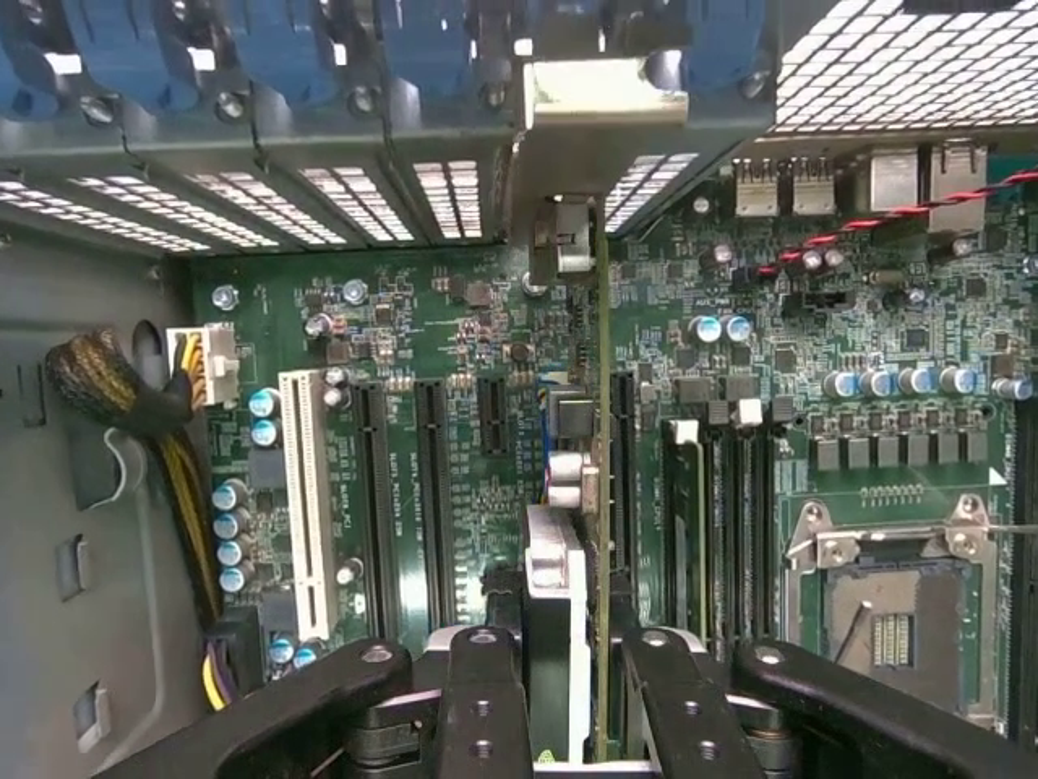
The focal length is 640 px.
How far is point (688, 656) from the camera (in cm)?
10.4
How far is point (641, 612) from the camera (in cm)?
21.5
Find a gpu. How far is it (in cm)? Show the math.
Position in the image: (555, 625)
Edges: (524, 633), (587, 633)
Span in the image = 587 - 524 = 63 px
Physical span: about 1.2 cm
Distance = focal length * physical span / span in the image = 640 * 1.2 / 63 = 12.2 cm
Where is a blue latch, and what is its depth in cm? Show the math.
Position in the image: (162, 49)
Edges: (86, 68), (176, 37)
Span in the image = sqrt((176 - 86)^2 + (68 - 37)^2) = 95 px
Physical span: about 1.3 cm
Distance = focal length * physical span / span in the image = 640 * 1.3 / 95 = 8.8 cm
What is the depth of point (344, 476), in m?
0.211
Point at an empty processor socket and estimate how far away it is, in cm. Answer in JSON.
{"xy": [884, 593], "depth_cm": 21.9}
